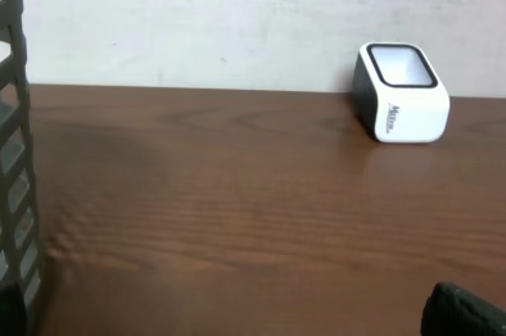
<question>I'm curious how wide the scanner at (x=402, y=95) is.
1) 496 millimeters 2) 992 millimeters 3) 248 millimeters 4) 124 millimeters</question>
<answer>4</answer>
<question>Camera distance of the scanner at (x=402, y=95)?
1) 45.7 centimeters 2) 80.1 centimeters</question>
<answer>1</answer>
